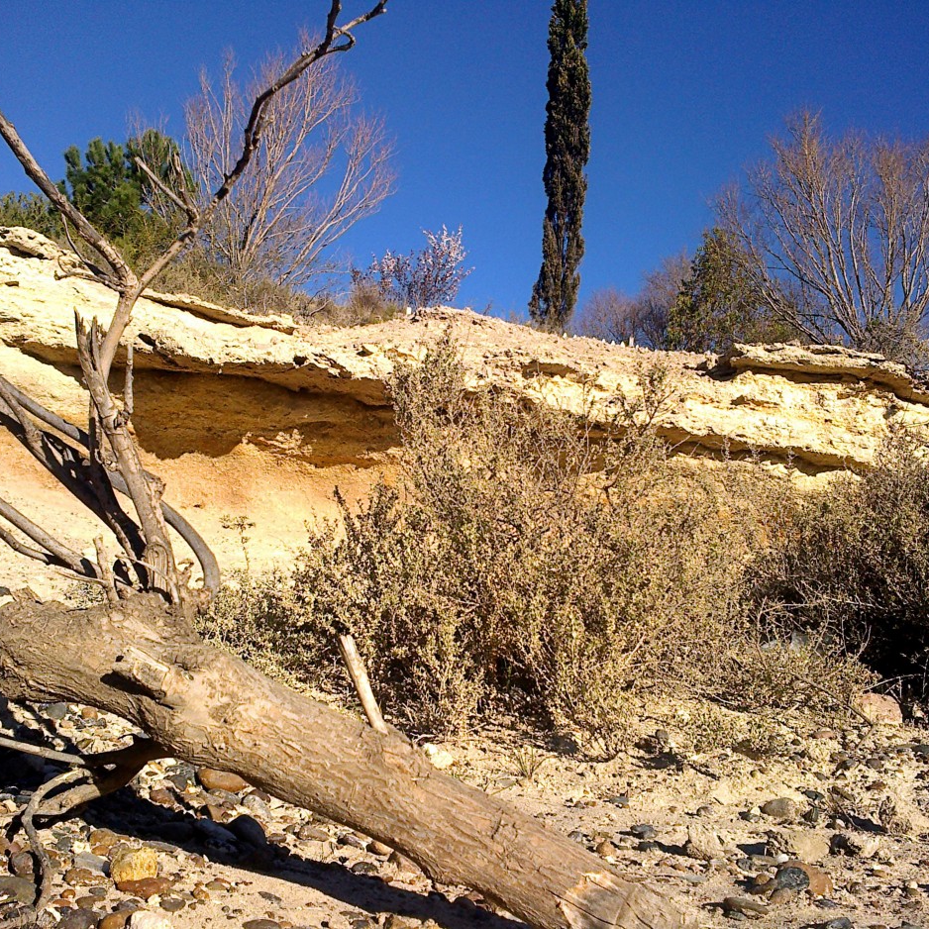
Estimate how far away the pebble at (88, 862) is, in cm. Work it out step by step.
Opposite edges: (73, 857), (109, 867)
Physical size ≈ 10.8 cm
Apparent size = √((109 − 73)² + (867 − 857)²) = 37 px
Focal length ≈ 840 px
Depth = focal length × physical size ÷ apparent size = 840 × 10.8 ÷ 37 = 245.2 cm
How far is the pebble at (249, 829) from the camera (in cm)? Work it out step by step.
Opposite edges: (235, 817), (265, 847)
Physical size ≈ 14.2 cm
Apparent size = √((265 − 235)² + (847 − 817)²) = 42 px
Depth = focal length × physical size ÷ apparent size = 840 × 14.2 ÷ 42 = 284.0 cm
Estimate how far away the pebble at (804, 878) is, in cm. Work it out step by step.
Opposite edges: (775, 873), (832, 885)
Physical size ≈ 19.5 cm
Apparent size = √((832 − 775)² + (885 − 873)²) = 58 px
Depth = focal length × physical size ÷ apparent size = 840 × 19.5 ÷ 58 = 282.4 cm
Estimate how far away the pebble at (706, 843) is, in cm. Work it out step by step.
Opposite edges: (683, 847), (723, 847)
Physical size ≈ 14.7 cm
Apparent size = 723 − 683 = 40 px
Depth = focal length × physical size ÷ apparent size = 840 × 14.7 ÷ 40 = 308.7 cm
